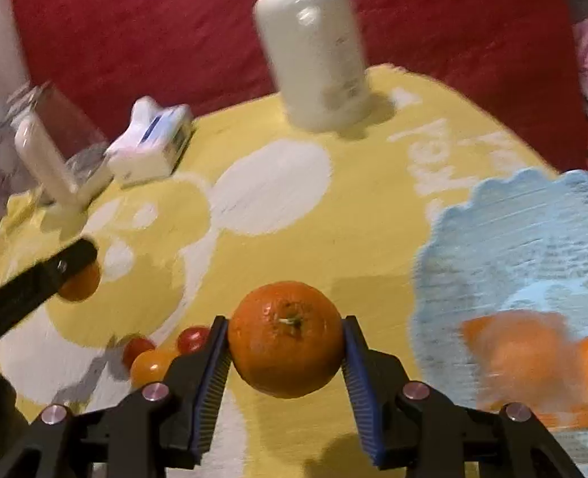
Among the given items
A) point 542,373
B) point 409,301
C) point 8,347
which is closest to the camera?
point 542,373

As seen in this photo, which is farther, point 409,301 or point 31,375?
point 31,375

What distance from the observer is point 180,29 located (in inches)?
31.11

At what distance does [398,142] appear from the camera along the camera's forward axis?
36.6 cm

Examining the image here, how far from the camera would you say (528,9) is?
68.9cm

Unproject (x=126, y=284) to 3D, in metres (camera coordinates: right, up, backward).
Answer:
(-0.165, -0.045, -0.314)

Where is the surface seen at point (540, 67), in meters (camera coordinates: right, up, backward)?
(0.758, 0.522, -0.765)

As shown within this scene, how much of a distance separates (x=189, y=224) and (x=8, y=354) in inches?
10.50

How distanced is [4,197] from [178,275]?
0.798m

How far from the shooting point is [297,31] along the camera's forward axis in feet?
1.118

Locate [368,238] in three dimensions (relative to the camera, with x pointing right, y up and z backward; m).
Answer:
(0.061, 0.000, -0.279)

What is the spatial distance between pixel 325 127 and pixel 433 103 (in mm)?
153

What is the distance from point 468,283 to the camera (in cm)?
19.9

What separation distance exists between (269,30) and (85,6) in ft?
2.727

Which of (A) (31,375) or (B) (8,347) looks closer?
(A) (31,375)

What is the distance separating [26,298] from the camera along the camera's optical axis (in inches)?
5.11

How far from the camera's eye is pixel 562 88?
78.4cm

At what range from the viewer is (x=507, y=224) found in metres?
0.209

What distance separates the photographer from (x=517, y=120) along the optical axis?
2.795ft

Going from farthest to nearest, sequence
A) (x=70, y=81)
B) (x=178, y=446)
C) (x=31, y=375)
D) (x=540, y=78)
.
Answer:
(x=70, y=81), (x=540, y=78), (x=31, y=375), (x=178, y=446)

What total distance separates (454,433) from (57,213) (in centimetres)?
56.4

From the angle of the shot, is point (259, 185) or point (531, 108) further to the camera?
point (531, 108)

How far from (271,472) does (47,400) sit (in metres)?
0.217
